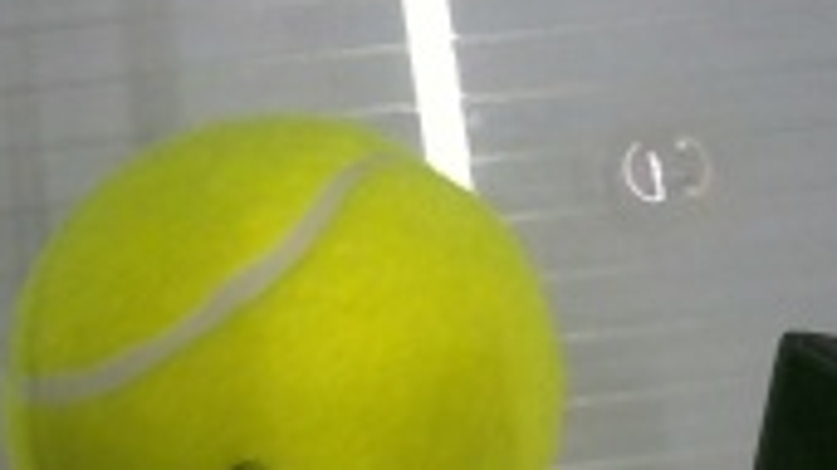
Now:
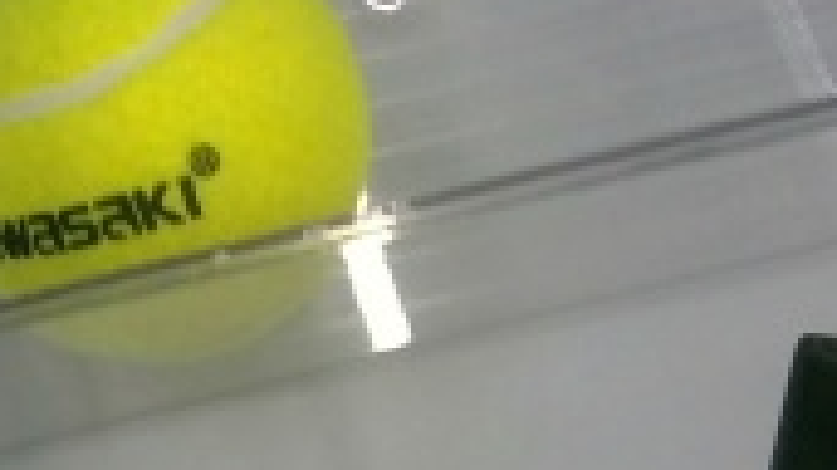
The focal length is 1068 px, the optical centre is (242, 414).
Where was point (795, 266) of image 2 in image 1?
out of view
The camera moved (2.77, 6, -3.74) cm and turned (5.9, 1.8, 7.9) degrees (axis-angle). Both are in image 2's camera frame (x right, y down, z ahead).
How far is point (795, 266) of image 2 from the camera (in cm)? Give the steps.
Match in image 1: out of view, so can't triangulate
Depth by eye ≈ 20.8 cm
